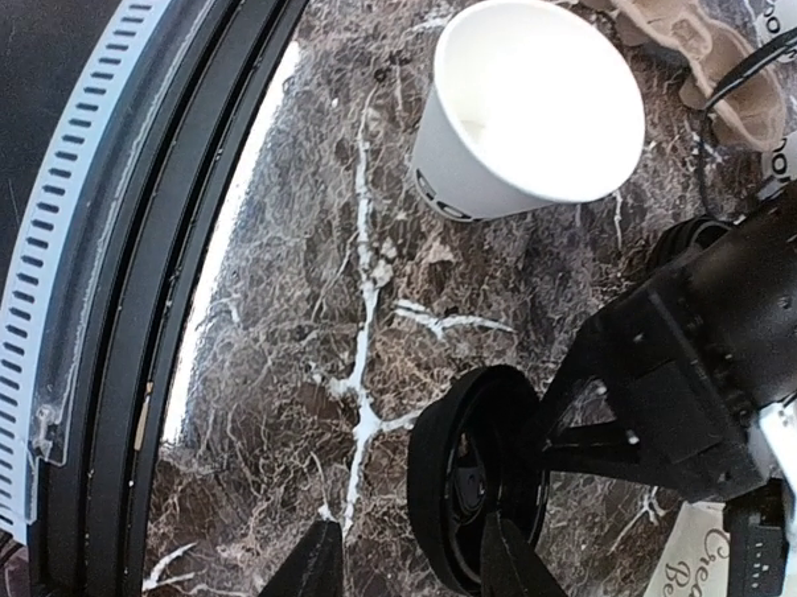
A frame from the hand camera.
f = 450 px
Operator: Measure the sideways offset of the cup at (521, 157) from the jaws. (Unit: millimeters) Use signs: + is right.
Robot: 38
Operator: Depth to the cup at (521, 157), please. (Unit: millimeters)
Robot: 150
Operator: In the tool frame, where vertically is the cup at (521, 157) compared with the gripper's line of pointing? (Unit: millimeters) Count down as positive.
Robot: -71
